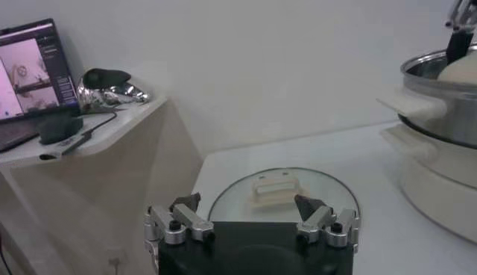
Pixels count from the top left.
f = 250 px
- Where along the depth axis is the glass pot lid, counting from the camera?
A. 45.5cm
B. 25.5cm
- A
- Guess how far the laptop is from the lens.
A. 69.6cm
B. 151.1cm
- A
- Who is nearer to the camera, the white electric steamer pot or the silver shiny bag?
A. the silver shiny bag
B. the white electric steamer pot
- B
